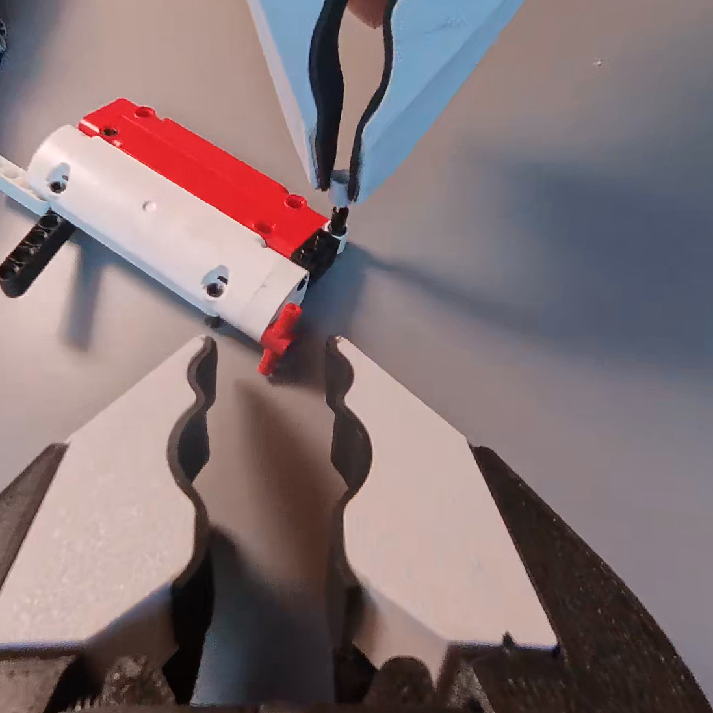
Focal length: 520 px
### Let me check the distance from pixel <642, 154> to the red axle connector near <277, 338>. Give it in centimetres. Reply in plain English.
About 13.1cm apart.

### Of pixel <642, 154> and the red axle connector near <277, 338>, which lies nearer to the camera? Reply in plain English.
The red axle connector near <277, 338> is the nearer one.

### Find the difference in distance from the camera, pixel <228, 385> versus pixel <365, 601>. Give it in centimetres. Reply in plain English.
My estimate is 8.8cm.

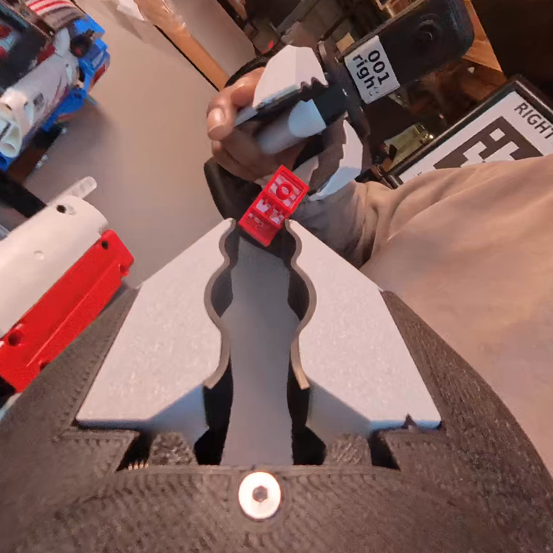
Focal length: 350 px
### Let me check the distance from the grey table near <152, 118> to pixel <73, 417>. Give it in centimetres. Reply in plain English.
About 35.4cm apart.

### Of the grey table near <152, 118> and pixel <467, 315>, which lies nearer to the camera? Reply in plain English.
Pixel <467, 315> is the nearer one.

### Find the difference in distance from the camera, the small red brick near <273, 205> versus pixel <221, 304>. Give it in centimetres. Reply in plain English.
My estimate is 4.2cm.

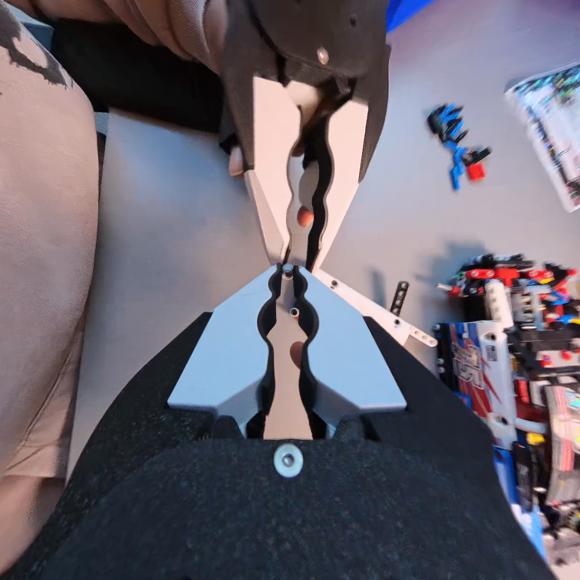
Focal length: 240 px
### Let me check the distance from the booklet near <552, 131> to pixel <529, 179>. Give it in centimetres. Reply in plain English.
About 7.3cm apart.

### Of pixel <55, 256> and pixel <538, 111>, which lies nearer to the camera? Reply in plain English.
Pixel <55, 256> is the nearer one.

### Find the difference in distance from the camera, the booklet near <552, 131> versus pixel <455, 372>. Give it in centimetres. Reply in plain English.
My estimate is 6.7cm.

